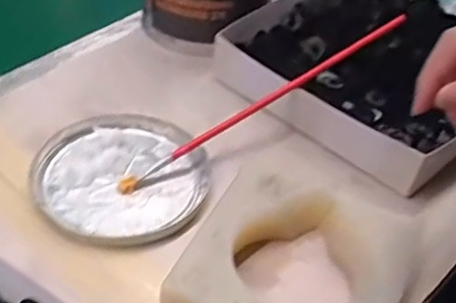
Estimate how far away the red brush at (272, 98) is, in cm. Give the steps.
Edges: (119, 191), (402, 23)
Actual size across the line of sight: about 24.6 cm
Size in the image = sqrt((402 - 119)^2 + (191 - 23)^2) = 329 px
Focal length: about 560 px
Depth = focal length * actual size / size in the image = 560 * 24.6 / 329 = 41.9 cm
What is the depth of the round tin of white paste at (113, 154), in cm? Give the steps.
Edges: (29, 181), (210, 181)
Actual size across the line of sight: about 13.4 cm
Size in the image = 210 - 29 = 181 px
Depth = focal length * actual size / size in the image = 560 * 13.4 / 181 = 41.5 cm
